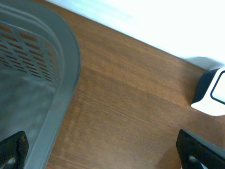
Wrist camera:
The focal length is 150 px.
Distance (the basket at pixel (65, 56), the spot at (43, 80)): 10.4 in
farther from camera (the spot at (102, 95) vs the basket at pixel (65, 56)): the spot at (102, 95)
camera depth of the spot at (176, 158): 17.3 in
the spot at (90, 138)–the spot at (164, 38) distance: 14.0 in
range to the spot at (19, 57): 11.1 in
